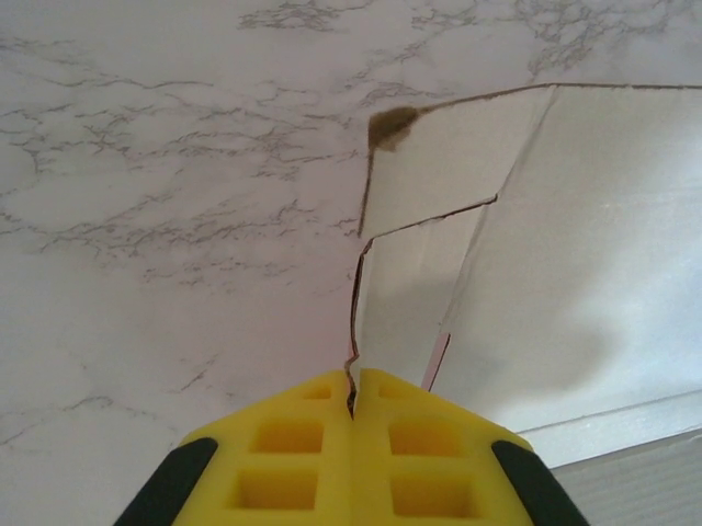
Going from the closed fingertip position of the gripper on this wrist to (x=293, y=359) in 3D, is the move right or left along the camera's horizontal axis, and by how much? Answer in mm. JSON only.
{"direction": "left", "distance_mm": 27}

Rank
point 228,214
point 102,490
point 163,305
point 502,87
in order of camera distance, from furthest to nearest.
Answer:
point 502,87, point 228,214, point 163,305, point 102,490

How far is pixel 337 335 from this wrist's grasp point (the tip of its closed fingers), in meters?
0.115

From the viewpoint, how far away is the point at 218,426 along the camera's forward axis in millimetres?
68

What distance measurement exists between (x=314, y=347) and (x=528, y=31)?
0.933 feet

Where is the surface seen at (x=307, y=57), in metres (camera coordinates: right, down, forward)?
(-0.026, -0.128, 0.268)

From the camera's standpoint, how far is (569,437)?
0.206 meters

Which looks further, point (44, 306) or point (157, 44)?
point (157, 44)

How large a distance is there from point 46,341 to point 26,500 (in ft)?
0.201

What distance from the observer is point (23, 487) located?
16.5cm

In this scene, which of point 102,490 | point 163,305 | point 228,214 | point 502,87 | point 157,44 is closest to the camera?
point 102,490

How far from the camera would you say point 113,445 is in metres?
0.175

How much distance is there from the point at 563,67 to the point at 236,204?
258mm

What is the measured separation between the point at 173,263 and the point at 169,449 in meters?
0.083

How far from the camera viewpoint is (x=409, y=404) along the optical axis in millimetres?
75

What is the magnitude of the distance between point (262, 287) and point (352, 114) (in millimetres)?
121

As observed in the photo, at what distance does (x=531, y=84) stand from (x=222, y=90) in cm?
20.9

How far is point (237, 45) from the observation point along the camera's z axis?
261mm

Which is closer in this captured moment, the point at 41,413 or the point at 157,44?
the point at 41,413

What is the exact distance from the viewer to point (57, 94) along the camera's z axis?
0.226 m

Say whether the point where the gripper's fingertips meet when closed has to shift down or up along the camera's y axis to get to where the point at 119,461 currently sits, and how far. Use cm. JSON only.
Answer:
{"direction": "down", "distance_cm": 5.2}

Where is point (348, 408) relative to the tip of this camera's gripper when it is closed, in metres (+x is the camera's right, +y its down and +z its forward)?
(-0.001, -0.004, -0.021)

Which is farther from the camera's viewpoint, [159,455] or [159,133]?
[159,133]

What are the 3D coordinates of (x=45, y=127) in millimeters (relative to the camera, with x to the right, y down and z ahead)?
(-156, -69, 219)

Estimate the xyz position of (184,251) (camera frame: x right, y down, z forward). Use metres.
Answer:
(-0.081, -0.005, 0.210)

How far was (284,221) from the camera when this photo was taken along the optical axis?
8.87 inches

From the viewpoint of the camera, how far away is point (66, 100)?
22.6 centimetres
